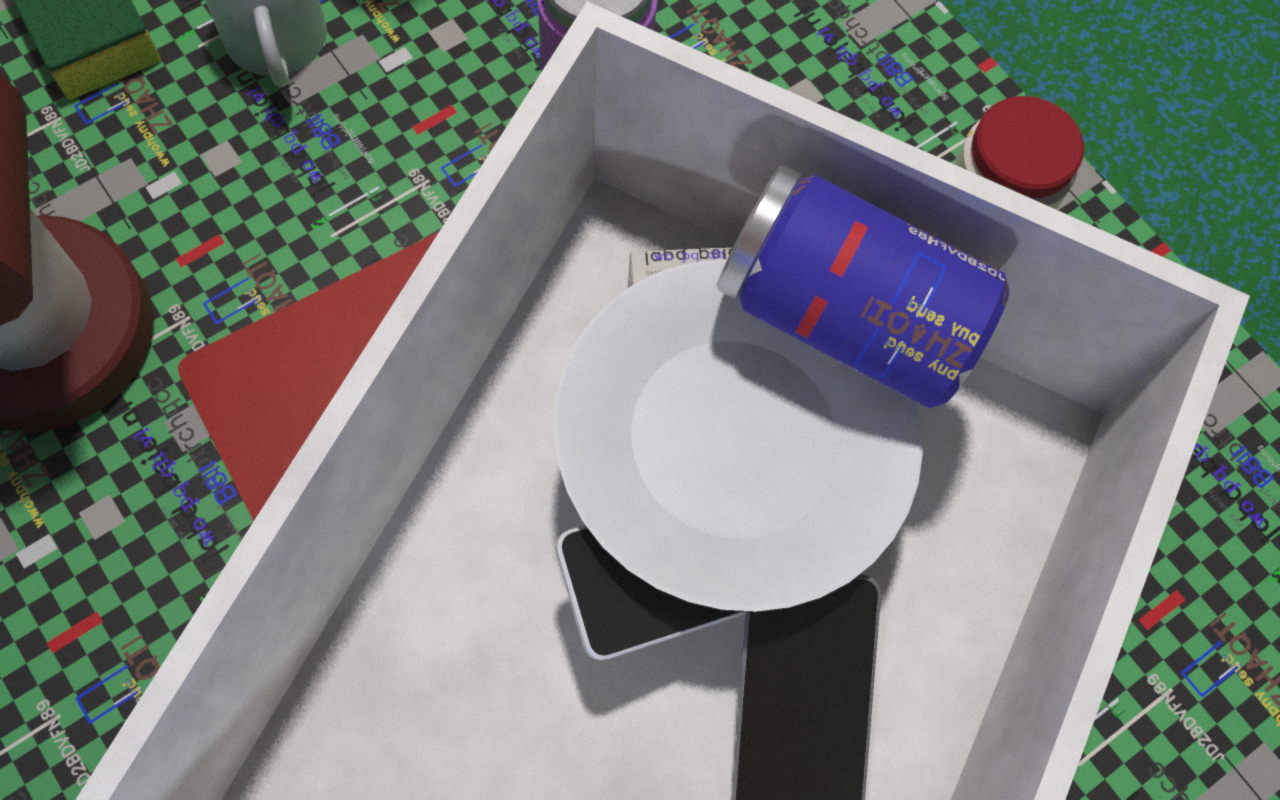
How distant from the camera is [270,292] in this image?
86.9cm

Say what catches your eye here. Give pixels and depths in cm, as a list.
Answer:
- plate (729, 448): 76.4 cm

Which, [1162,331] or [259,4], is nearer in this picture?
[1162,331]

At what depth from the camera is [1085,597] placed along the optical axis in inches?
26.99

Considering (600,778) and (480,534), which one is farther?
(480,534)

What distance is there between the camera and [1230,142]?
1.67 m

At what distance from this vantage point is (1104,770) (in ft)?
2.56

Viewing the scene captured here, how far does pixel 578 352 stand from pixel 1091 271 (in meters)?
0.29

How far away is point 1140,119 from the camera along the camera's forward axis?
5.502 ft

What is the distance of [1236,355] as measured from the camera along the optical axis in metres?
0.88

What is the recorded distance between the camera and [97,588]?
794 millimetres

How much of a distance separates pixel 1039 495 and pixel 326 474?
0.45 m

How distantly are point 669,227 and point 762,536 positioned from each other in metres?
0.25

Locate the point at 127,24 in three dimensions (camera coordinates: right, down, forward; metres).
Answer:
(-0.348, -0.255, 0.893)

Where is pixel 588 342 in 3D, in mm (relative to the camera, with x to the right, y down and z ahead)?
(-30, -33, 760)

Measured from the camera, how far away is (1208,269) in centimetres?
160.3

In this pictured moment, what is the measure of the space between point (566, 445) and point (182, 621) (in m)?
0.26
